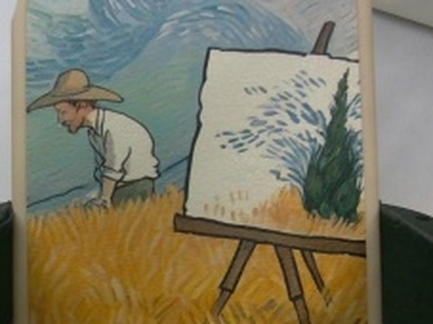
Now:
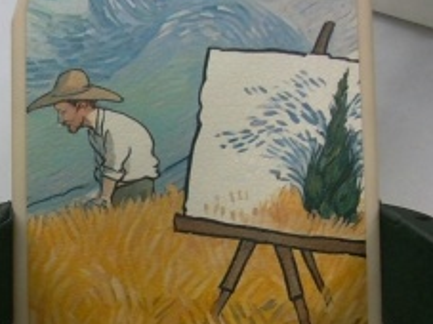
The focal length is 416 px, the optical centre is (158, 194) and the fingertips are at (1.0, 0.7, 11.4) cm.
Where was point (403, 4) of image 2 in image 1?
[431, 13]
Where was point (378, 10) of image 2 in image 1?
[407, 17]
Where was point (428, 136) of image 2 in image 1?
out of view
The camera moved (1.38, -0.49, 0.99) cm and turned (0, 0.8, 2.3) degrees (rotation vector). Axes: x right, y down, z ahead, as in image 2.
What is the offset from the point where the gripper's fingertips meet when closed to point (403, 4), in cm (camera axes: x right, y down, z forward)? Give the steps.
Same point in image 1: (431, 13)
Lens distortion: small, but there's too little parallax to triangulate reliably
Depth by eye ~ 24.5 cm
Right of the camera ~ 14.6 cm
Down from the camera ~ -11.4 cm
From the fingertips = (right, down, depth) - fingertips = (14.6, -11.4, 24.5) - (1.0, 0.7, 11.4) = (13.6, -12.1, 13.1) cm
Would the fingertips close on that exact spot? no
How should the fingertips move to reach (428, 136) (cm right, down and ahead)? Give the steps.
Same point in image 1: out of view, so can't triangulate
Depth by eye ~ 20.9 cm
Right of the camera ~ 13.7 cm
Down from the camera ~ -3.0 cm
From the fingertips = (right, down, depth) - fingertips = (13.7, -3.0, 20.9) - (1.0, 0.7, 11.4) = (12.7, -3.7, 9.5) cm
Would the fingertips close on that exact spot? no
